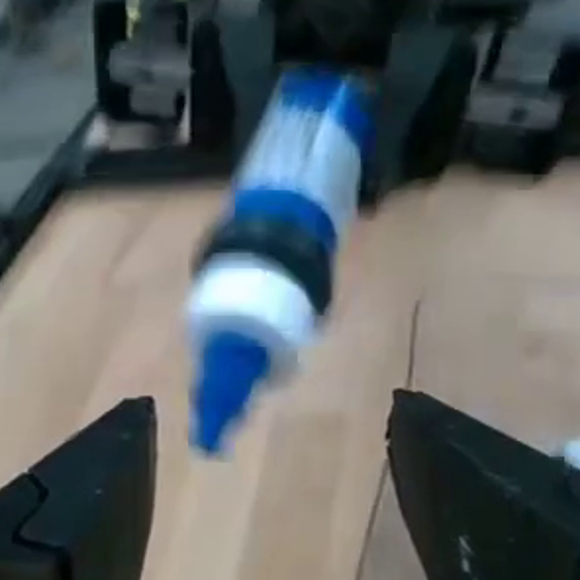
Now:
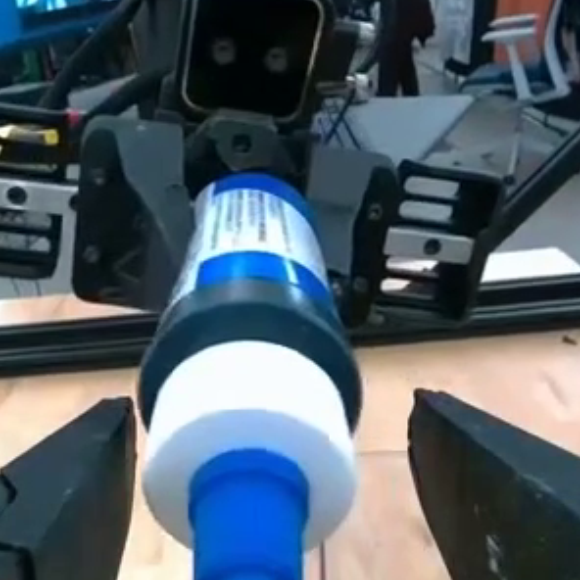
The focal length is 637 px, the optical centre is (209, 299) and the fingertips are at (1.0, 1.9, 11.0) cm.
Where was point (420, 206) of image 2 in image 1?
[518, 65]
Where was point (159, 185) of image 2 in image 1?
[251, 68]
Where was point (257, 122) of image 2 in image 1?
out of view
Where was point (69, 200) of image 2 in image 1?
[189, 77]
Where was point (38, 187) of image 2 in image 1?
[162, 70]
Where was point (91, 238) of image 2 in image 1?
[202, 112]
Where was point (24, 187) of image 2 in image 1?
[152, 70]
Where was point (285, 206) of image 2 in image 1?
[323, 121]
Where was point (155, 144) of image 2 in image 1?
[249, 34]
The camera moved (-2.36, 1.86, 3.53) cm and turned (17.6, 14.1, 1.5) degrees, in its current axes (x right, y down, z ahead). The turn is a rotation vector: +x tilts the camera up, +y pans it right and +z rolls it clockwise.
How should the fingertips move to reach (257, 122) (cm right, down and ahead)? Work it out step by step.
In image 1: out of view, so can't triangulate
Depth: about 21.5 cm
Right of the camera = (x - centre x) * depth / focal length = (257 - 209) * 21.5 / 637 = 1.6 cm
Down from the camera = (y - centre y) * depth / focal length = (122 - 299) * 21.5 / 637 = -6.0 cm
From the fingertips = (right, down, depth) - fingertips = (1.6, -6.0, 21.5) - (1.0, 1.9, 11.0) = (0.6, -7.9, 10.5) cm
Between the fingers? no
